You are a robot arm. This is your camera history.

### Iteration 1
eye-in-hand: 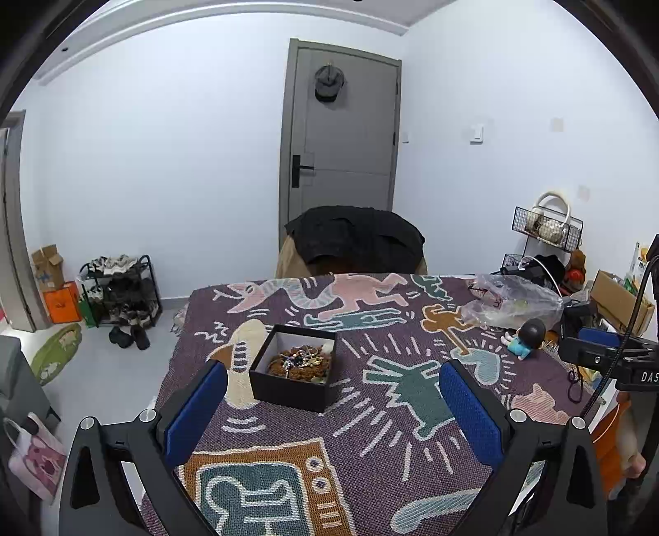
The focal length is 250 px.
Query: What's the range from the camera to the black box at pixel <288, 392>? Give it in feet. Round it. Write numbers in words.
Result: One foot
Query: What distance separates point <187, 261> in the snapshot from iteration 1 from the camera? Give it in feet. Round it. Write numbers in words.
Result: Five feet

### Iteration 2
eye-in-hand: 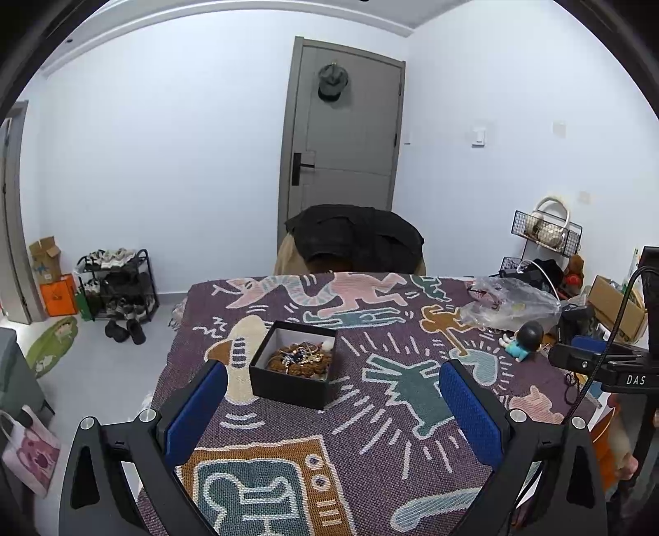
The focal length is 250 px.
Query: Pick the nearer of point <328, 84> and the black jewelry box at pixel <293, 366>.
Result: The black jewelry box at pixel <293, 366>
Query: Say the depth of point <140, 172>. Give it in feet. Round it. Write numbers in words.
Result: Four feet
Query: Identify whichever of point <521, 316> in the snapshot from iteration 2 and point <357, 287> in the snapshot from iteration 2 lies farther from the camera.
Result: Point <357, 287> in the snapshot from iteration 2
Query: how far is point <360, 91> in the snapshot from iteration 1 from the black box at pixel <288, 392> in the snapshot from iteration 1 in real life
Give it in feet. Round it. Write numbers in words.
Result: Six feet
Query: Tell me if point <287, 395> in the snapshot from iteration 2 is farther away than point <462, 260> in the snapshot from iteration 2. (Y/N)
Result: N
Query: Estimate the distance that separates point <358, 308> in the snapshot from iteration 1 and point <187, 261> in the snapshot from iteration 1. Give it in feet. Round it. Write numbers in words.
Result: Five feet
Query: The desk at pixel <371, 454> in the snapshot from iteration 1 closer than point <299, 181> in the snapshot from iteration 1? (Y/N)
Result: Y
